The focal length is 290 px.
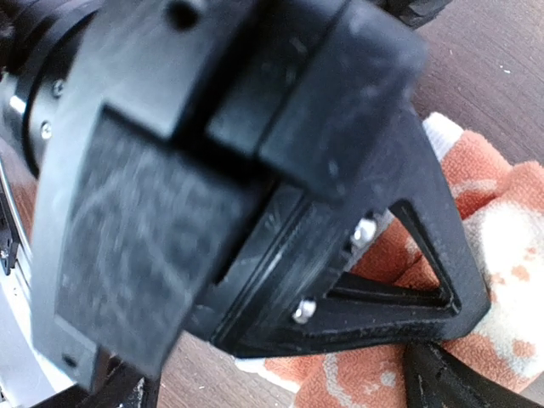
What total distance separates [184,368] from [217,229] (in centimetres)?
15.9

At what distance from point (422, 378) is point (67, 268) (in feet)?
0.346

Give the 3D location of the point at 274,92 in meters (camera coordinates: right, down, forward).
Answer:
(0.000, -0.012, 0.029)

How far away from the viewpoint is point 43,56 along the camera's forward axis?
0.042 meters

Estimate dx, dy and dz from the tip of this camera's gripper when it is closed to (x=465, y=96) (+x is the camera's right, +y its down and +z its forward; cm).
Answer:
(8.0, -10.0, 0.9)

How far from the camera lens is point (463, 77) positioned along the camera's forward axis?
101 mm

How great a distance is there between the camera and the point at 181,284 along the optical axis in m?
0.034

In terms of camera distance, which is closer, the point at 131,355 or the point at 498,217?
the point at 131,355

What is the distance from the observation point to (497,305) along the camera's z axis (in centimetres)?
6.7

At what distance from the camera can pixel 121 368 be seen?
0.229 ft

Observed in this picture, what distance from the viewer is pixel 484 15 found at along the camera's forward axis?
0.094 m

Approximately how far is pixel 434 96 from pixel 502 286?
8.1cm

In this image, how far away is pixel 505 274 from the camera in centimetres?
6.5

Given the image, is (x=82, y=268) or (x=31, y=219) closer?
(x=82, y=268)

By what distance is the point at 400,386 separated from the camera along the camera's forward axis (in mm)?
85

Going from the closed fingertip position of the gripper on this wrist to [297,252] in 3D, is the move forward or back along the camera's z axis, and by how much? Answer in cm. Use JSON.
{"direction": "back", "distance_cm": 4.2}

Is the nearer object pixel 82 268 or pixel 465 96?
pixel 82 268

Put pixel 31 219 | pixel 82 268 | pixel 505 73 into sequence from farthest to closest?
pixel 31 219 > pixel 505 73 > pixel 82 268

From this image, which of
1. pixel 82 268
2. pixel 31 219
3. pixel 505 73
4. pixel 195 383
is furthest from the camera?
pixel 31 219

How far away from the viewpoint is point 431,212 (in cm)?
5.3

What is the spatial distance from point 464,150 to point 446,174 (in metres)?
0.011

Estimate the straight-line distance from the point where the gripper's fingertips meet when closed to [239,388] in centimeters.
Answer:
6.9

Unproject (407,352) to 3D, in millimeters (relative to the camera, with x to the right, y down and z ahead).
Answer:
(49, 56, 90)

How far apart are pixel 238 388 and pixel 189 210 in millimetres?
147

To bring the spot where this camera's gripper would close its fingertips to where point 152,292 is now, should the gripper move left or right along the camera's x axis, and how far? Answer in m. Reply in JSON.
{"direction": "left", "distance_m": 0.018}

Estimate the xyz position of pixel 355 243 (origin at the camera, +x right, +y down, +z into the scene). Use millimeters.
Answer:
(15, 8, 52)
